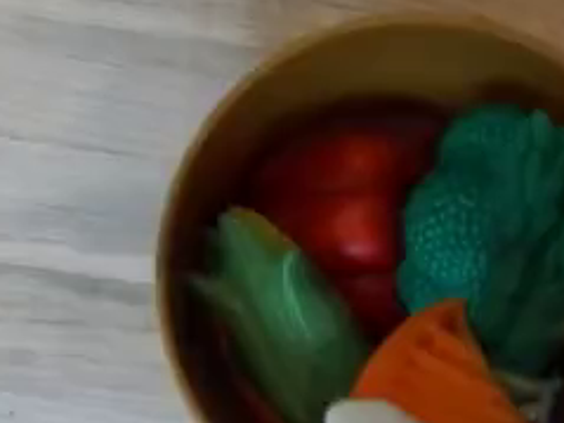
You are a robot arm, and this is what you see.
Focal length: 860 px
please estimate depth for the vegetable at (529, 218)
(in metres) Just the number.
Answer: 0.190
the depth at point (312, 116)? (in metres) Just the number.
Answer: 0.269
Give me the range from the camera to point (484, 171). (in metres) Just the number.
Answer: 0.225
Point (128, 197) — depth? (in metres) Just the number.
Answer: 0.320
